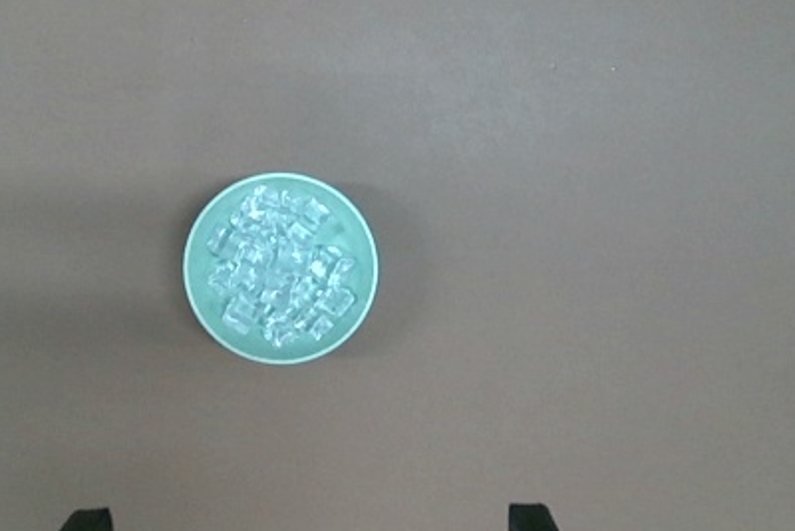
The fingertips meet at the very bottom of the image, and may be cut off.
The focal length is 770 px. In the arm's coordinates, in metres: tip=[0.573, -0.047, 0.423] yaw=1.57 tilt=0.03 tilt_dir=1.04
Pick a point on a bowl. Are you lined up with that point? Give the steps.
Bowl: pixel (346, 229)
Going straight down, the gripper lands at: (329, 257)
Offset right in the picture ≈ 0.013 m
Offset up in the picture ≈ 0.021 m
Picture right, in the arm's axes = (cos(yaw), sin(yaw)) = (cos(1.57), sin(1.57)) = (0.001, 1.000)
Picture up, in the arm's axes = (-sin(yaw), cos(yaw)) = (-1.000, 0.001)
Move = offset right × picture right + offset up × picture up = 0.013 × (0.001, 1.000) + 0.021 × (-1.000, 0.001) = (-0.021, 0.013) m
New position = tip + move = (0.573, -0.047) + (-0.021, 0.013) = (0.552, -0.034) m
Distance to move = √((-0.021)² + 0.013²) = 0.025 m
Lined up (within 0.02 m)? 0.025 ≥ 0.02, so no
